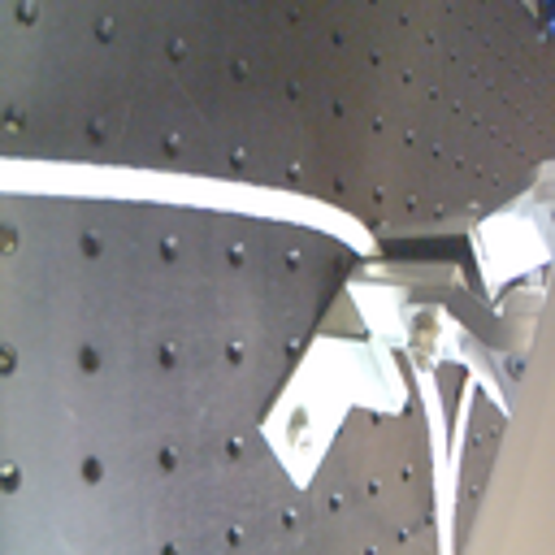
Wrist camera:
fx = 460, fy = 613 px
| pixel (x=132, y=336) depth (from camera) | 5 in. |
| pixel (x=526, y=101) depth (from camera) | 13 in. |
| pixel (x=310, y=535) depth (from camera) | 7 in. |
| pixel (x=366, y=114) depth (from camera) | 8 in. |
| pixel (x=314, y=422) depth (from camera) | 7 in. |
| pixel (x=75, y=236) depth (from camera) | 5 in. |
